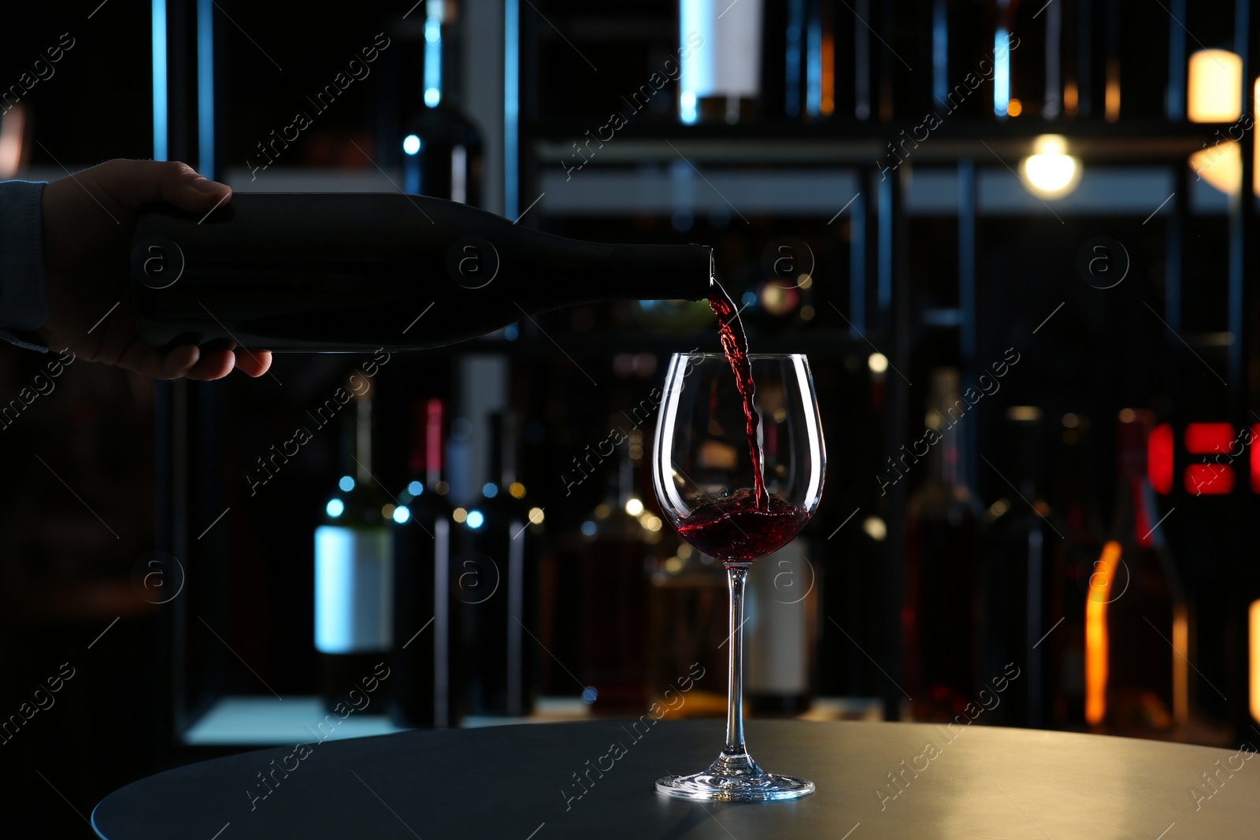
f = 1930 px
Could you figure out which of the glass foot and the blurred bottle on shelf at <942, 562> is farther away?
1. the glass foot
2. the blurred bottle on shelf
2
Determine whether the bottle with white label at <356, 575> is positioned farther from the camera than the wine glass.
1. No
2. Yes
2
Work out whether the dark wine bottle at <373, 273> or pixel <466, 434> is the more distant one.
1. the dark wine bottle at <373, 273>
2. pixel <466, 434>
2
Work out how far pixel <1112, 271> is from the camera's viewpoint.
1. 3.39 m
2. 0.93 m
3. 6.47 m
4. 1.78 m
4
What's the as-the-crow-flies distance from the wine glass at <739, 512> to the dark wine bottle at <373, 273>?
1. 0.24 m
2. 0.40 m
1
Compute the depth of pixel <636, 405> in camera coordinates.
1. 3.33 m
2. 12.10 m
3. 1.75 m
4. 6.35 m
3
